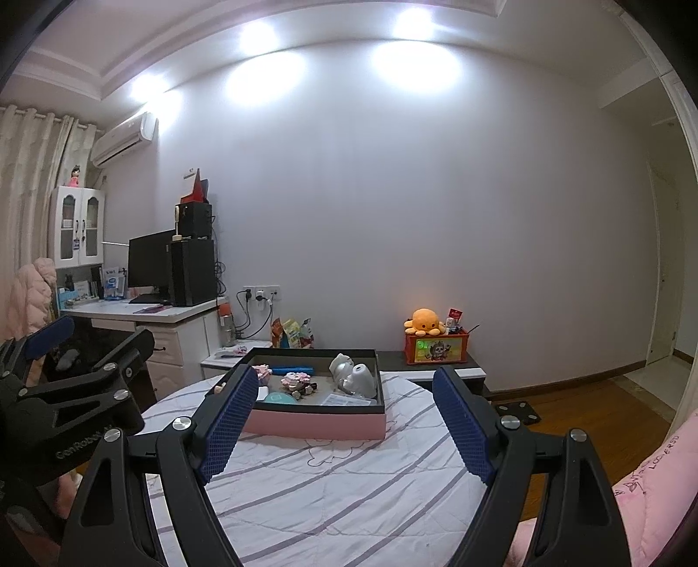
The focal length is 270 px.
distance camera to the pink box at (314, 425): 36 cm
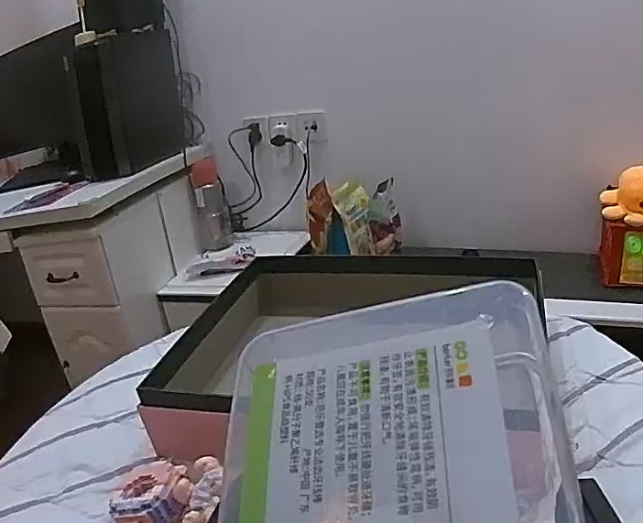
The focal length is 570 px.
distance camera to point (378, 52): 140 cm
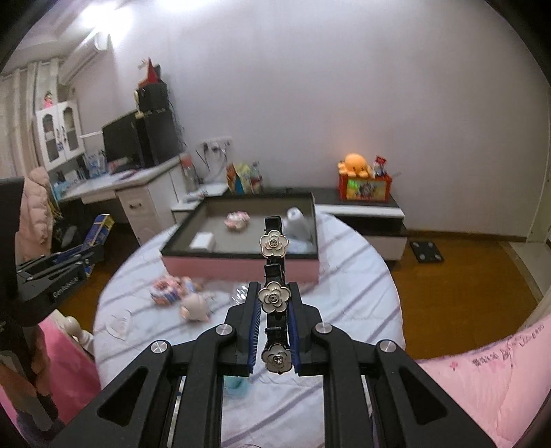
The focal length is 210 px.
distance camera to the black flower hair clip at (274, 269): 11 cm
